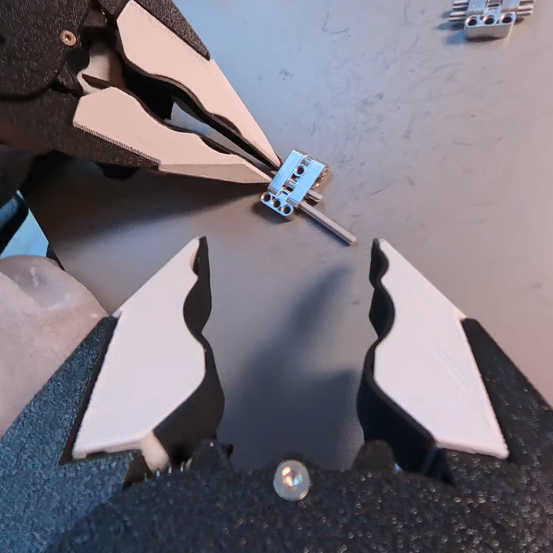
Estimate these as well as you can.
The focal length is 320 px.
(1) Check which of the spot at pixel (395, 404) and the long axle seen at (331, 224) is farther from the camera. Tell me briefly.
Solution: It would be the long axle seen at (331, 224).
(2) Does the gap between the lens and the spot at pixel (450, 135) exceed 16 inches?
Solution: No
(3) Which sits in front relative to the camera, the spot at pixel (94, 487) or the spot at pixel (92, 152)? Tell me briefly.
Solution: Closer: the spot at pixel (94, 487)
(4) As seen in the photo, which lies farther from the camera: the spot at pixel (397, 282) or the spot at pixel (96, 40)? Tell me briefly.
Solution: The farther one is the spot at pixel (96, 40).
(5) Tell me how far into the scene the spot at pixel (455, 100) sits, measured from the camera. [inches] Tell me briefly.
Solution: I'd say 6.6 inches.
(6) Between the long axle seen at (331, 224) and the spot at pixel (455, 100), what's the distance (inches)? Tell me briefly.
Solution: About 3.7 inches apart.
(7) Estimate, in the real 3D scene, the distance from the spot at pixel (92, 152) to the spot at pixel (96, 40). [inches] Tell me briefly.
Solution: Best guess: 2.2 inches.
